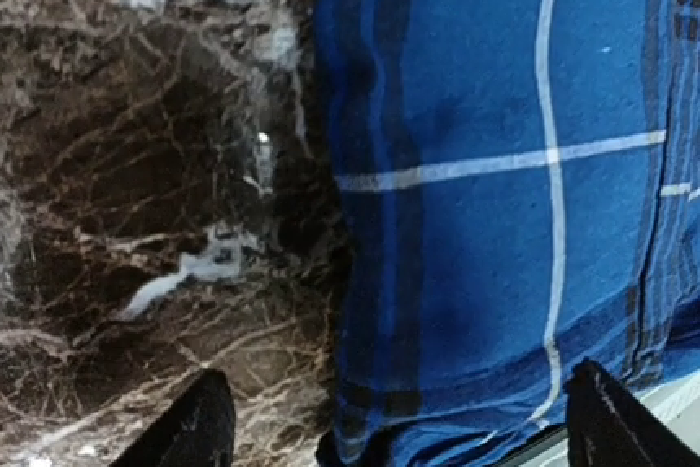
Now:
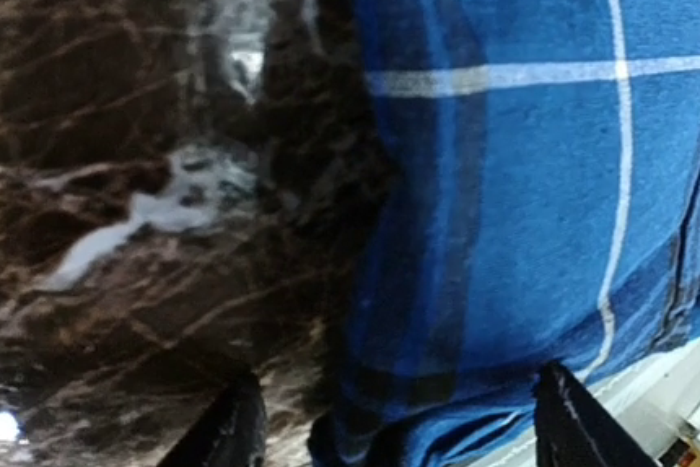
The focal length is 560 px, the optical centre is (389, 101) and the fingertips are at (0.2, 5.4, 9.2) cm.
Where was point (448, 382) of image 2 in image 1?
[414, 398]
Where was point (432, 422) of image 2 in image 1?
[414, 434]
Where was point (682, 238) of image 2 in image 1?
[642, 288]
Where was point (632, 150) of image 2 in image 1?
[565, 219]
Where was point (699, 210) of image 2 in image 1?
[657, 264]
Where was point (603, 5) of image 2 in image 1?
[533, 106]
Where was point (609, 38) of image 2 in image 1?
[540, 131]
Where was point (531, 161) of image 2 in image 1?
[464, 233]
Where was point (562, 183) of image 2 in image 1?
[494, 247]
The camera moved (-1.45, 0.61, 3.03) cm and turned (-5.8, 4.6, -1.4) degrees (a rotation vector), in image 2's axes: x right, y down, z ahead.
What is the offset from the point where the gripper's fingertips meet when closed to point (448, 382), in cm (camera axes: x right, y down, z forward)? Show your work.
Match in image 1: (414, 398)
Lens distortion: large, but it mostly cancels out here
Corrected for the turn = (414, 398) rotated by (5.8, -4.6, 1.4) degrees = (363, 329)
Shift in x = 363 - 448 = -85 px
Pixels from centre = 363 - 389 = -26 px
Depth = (focal length * move right - pixels from centre * move ahead) / shift = (560 * (-1.45) - (-26) * 3.03) / (-85) = (-812 - (-78.78)) / (-85) = -733.22 / (-85) = 8.6 cm
Right of the camera: about 1.0 cm
Down from the camera: about 4.8 cm
From the fingertips = (right, down, depth) - fingertips = (1.0, 4.8, 8.6) - (0.2, 5.4, 9.2) = (0.8, -0.6, -0.6) cm
Would the fingertips close on that exact spot? yes
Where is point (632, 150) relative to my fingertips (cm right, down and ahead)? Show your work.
Match in image 1: (565, 219)
Lens distortion: large, but it mostly cancels out here
Corrected for the turn = (565, 219) rotated by (5.8, -4.6, 1.4) degrees = (512, 163)
Shift in x = 512 - 632 = -120 px
Pixels from centre = 512 - 389 = 123 px
Depth = (focal length * move right - pixels from centre * move ahead) / shift = (560 * (-1.45) - 123 * 3.03) / (-120) = (-812 - 372.69) / (-120) = -1184.69 / (-120) = 9.9 cm
Right of the camera: about 4.6 cm
Down from the camera: about 0.9 cm
From the fingertips = (right, down, depth) - fingertips = (4.6, 0.9, 9.9) - (0.2, 5.4, 9.2) = (4.4, -4.5, 0.7) cm
Would the fingertips close on that exact spot? no
